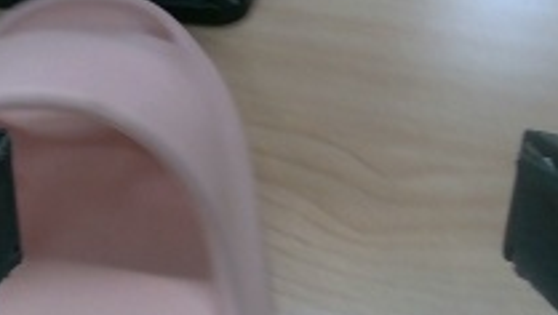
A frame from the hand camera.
Prompt: Need the farther of the spot at pixel (73, 225) and the spot at pixel (308, 52) from the camera.
Response: the spot at pixel (308, 52)

Prompt: What's the camera's distance to the spot at pixel (457, 166)? [centimeters]
Response: 21.5 centimetres

Prompt: farther from camera: the spot at pixel (505, 124) or the spot at pixel (519, 292)?
Response: the spot at pixel (505, 124)

Prompt: Depth estimate for the spot at pixel (361, 86), please. [centimeters]
Response: 24.5 centimetres

Prompt: At what distance from the camera does the spot at pixel (420, 121) appear? [centimeters]
Response: 23.0 centimetres

